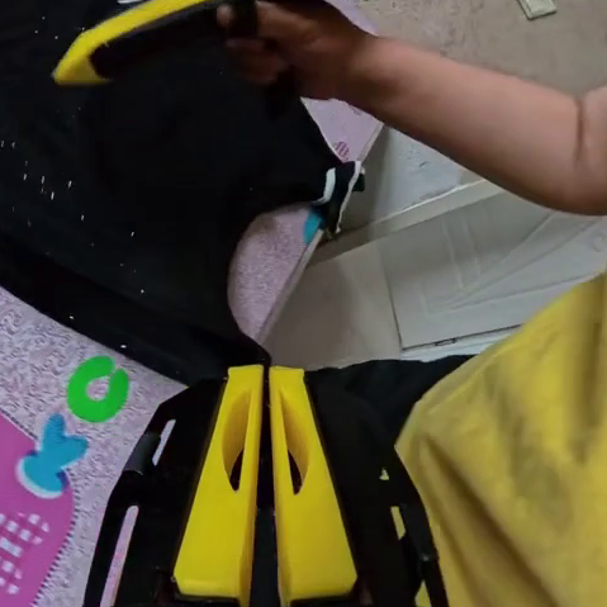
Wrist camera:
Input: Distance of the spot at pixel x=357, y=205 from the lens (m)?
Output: 1.343m
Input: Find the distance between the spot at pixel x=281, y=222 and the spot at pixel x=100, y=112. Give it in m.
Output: 0.232m
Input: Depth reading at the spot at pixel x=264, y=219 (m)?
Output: 0.403m
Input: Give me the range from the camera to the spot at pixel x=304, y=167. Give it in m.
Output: 0.478m
